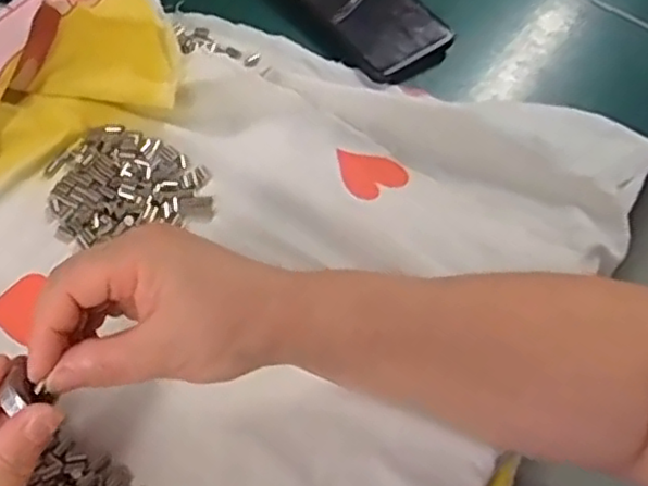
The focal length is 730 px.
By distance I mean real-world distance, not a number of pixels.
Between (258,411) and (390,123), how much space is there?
0.21m

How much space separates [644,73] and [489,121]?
0.561ft

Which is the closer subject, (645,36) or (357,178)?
(357,178)

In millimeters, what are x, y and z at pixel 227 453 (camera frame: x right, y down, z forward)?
(-50, 103, 368)

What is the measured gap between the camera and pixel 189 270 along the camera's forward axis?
29.4 centimetres

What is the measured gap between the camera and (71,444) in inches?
13.98

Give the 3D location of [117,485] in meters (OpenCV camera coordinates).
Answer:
(-0.100, 0.116, 0.349)

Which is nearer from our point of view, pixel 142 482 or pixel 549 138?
pixel 142 482

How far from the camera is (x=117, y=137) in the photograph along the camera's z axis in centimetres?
45.7

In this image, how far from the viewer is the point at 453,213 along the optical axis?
0.47 meters

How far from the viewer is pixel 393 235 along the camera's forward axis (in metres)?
0.46

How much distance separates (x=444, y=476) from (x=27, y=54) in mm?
339

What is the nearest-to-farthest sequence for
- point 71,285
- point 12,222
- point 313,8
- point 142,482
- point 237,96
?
point 71,285 → point 142,482 → point 12,222 → point 237,96 → point 313,8

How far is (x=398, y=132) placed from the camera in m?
0.49

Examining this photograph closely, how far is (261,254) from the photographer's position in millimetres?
442

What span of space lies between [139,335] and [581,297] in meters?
0.22

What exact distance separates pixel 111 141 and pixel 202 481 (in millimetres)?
218

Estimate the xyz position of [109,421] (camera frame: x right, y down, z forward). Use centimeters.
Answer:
(-11.0, 9.0, 36.4)

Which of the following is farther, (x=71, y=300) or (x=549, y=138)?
(x=549, y=138)

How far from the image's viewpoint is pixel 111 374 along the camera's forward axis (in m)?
0.29

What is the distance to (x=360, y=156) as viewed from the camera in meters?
0.48

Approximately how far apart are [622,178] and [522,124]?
72 millimetres

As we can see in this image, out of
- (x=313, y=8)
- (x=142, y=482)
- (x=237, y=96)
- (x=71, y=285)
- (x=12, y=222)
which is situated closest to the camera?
(x=71, y=285)
